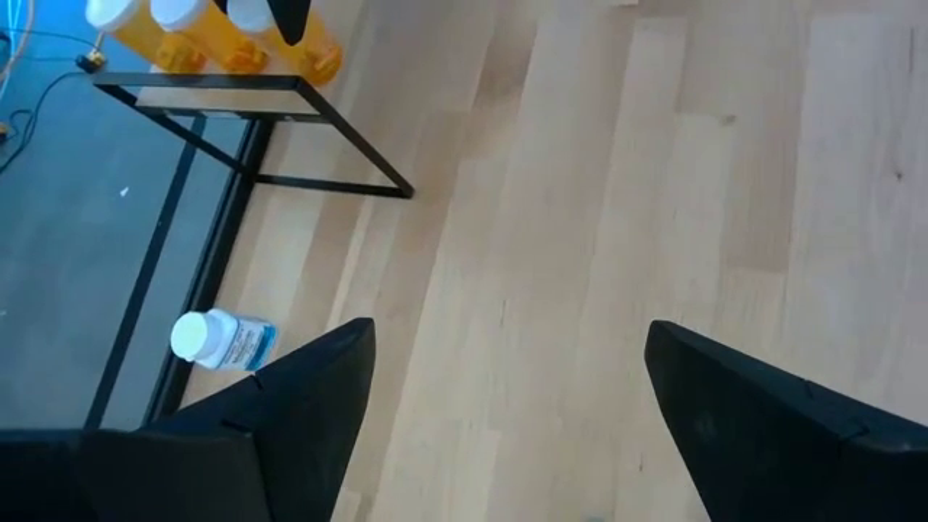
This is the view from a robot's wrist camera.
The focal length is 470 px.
**Question:** If both were identical tools, which would look smaller to this wrist camera, the small bottle located at column 224, row 341 or the white cap located at column 250, row 22?
**Answer:** the small bottle

**Question:** In which direction, left or right, would the small bottle located at column 224, row 341 travel across the frame if it were taken away from the middle?
**Answer:** left

**Question:** Scanning this photo from top to bottom, which of the small bottle located at column 224, row 341 or the white cap located at column 250, row 22 do you reach last?
**Answer:** the small bottle

**Question:** If air were blown at the small bottle located at column 224, row 341 from the outside inward toward the photo's middle, which way would the small bottle located at column 224, row 341 be pushed, right or left?
**Answer:** right

